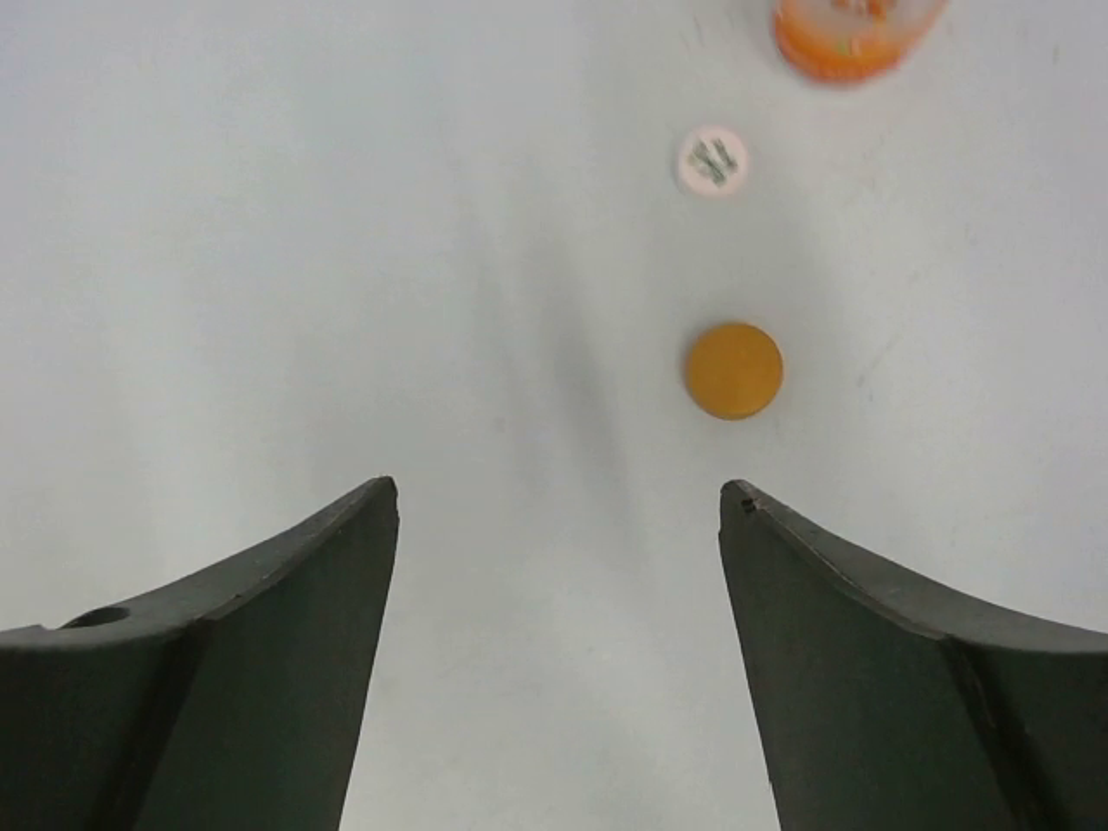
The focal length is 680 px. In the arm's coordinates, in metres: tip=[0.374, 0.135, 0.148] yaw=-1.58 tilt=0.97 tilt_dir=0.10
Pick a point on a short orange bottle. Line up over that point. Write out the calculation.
Short orange bottle: at (843, 42)
Spot straight below the gripper: (612, 483)
Gap right in the picture ≈ 0.091 m
Gap up in the picture ≈ 0.162 m
Picture right, in the arm's axes = (cos(yaw), sin(yaw)) = (cos(-1.58), sin(-1.58)) = (-0.009, -1.000)
Picture up, in the arm's axes = (-sin(yaw), cos(yaw)) = (1.000, -0.009)
Move = gap right × picture right + gap up × picture up = 0.091 × (-0.009, -1.000) + 0.162 × (1.000, -0.009) = (0.161, -0.092) m
Target = tip + move = (0.374, 0.135) + (0.161, -0.092) = (0.535, 0.043) m
Length of the move = √(0.161² + (-0.092)²) = 0.185 m
Lined up before the move (within 0.02 m)? 0.185 ≥ 0.02, so no
